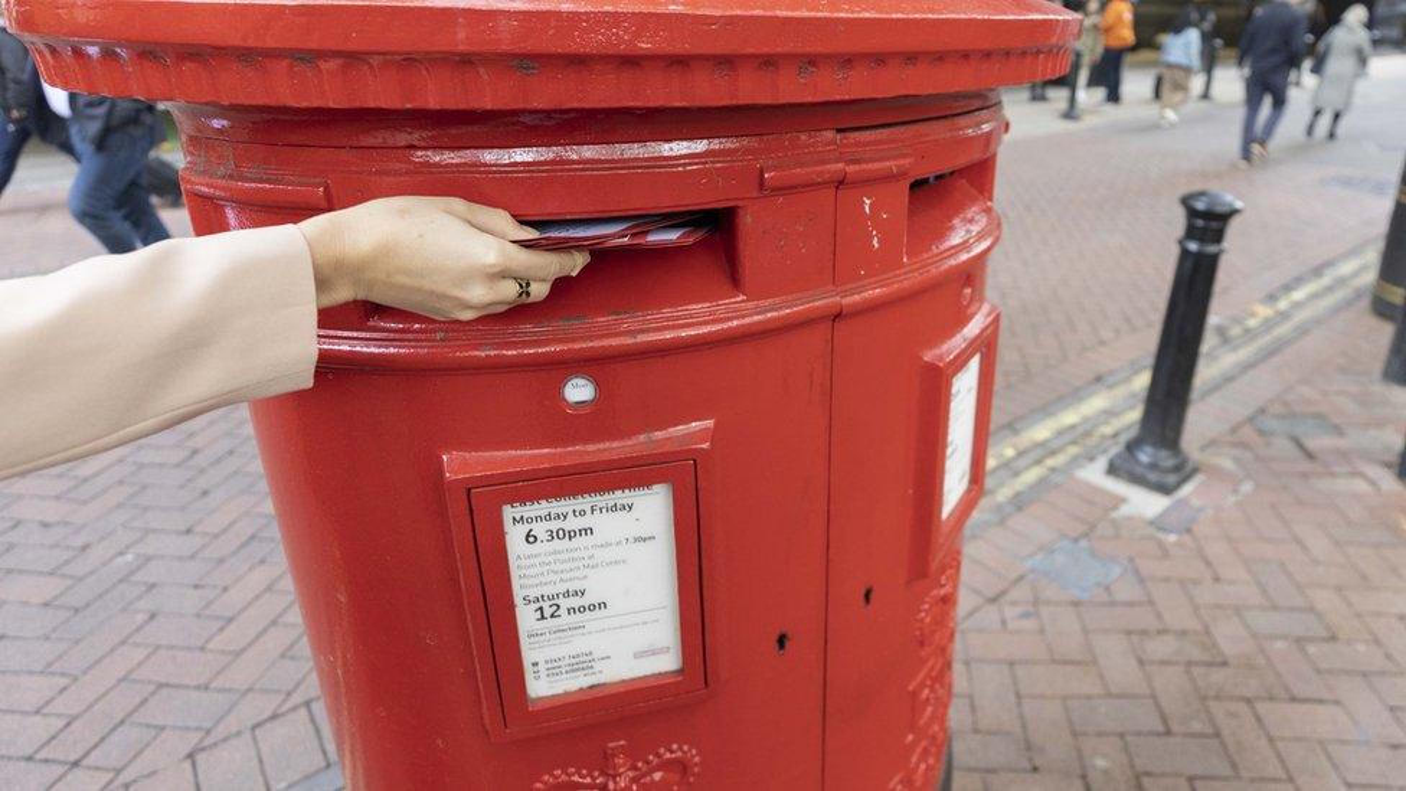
As seen in the photo, which lies farther from the camera: the spot at pixel x=339, y=411 or the black bollard near x=1177, y=350? Reply in plain English.
=> The black bollard near x=1177, y=350 is deeper.
Which one is farther, camera-wise: the spot at pixel x=672, y=157 or the spot at pixel x=983, y=595? Reply in plain English.
=> It would be the spot at pixel x=983, y=595.
How far is the spot at pixel x=169, y=58 from me, looking through this camera? Reply in plain English.
=> Looks like 1.33 m.
